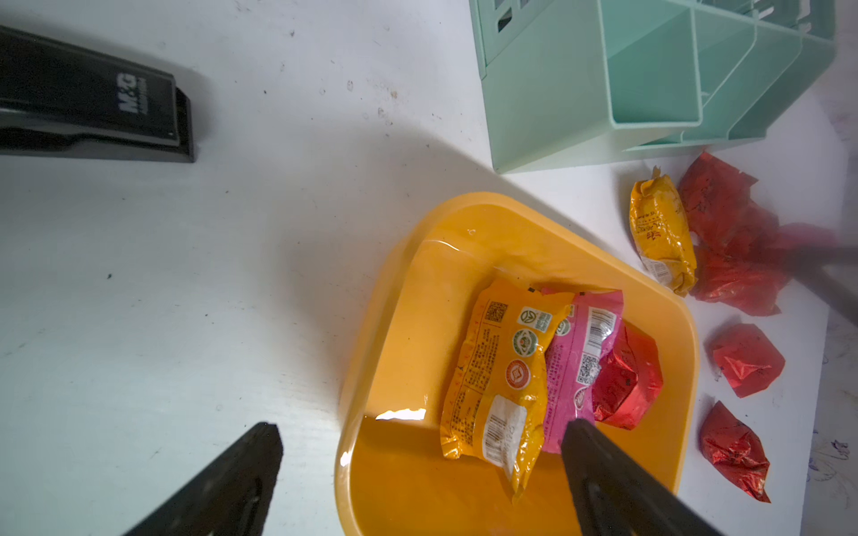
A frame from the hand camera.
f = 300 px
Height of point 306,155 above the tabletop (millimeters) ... 0
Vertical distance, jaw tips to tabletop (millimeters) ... 93
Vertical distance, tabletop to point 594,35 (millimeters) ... 84
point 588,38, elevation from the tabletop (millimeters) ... 81
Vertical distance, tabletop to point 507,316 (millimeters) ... 31
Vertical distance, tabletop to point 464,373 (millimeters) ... 19
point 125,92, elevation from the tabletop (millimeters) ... 33
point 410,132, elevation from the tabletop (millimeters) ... 0
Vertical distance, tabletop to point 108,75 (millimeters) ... 33
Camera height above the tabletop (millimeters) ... 180
